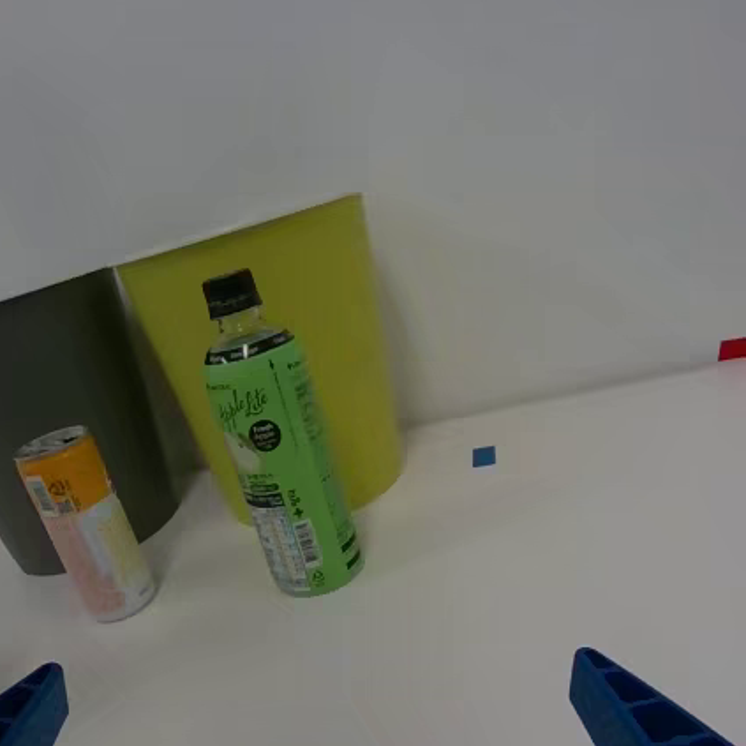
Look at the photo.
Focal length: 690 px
longest extent of the green bottle:
20.6 centimeters
gripper opening for the green bottle:
5.8 centimeters
